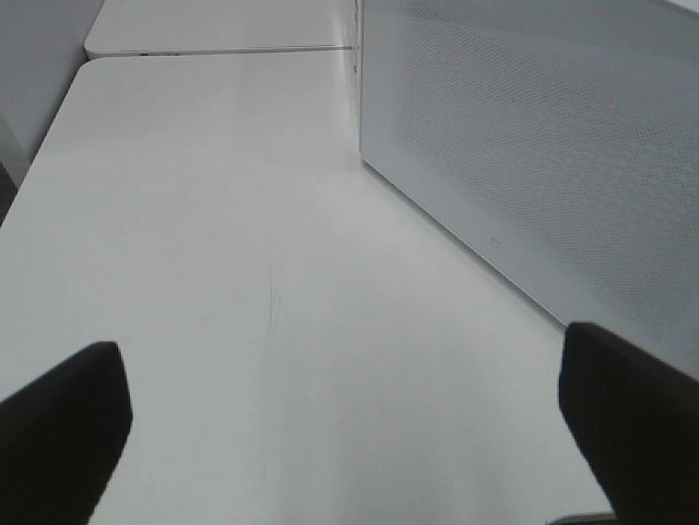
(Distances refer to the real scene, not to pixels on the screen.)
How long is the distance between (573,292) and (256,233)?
0.281m

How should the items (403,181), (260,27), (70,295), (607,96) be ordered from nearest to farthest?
(607,96), (70,295), (403,181), (260,27)

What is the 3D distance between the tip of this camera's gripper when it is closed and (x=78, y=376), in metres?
0.054

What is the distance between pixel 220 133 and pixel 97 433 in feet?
1.808

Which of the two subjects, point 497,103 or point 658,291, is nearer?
point 658,291

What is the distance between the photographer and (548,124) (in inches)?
14.08

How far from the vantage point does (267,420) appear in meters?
0.384

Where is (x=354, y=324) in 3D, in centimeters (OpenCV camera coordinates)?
(0.6, 7.0, 43.9)

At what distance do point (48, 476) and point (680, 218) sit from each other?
1.077ft

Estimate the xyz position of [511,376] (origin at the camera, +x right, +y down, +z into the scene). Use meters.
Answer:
(0.123, 0.103, 0.405)

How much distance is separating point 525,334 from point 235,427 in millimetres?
233

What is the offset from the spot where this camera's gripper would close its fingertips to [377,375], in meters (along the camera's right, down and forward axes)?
(0.023, 0.071, 0.286)

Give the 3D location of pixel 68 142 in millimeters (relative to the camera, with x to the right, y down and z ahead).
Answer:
(-317, -109, 617)

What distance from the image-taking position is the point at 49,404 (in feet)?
0.302

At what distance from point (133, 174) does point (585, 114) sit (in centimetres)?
44.5

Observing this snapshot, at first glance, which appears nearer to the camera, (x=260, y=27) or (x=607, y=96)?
(x=607, y=96)

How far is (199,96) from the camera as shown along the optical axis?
2.231 ft

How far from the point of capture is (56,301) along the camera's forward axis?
1.508 feet

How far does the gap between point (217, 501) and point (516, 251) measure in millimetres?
287

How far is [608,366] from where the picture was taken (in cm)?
10.2

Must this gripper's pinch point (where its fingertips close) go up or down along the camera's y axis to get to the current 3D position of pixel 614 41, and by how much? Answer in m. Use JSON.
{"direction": "up", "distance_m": 0.140}

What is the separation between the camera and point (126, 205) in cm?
54.1

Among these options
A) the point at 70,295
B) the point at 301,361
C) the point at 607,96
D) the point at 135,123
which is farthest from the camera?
the point at 135,123

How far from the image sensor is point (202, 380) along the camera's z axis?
40.6 cm

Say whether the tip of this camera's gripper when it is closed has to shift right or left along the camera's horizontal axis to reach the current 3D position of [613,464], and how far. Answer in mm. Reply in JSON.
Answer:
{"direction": "right", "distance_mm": 50}

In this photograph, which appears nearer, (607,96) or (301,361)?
(607,96)

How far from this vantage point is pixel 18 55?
0.627 metres
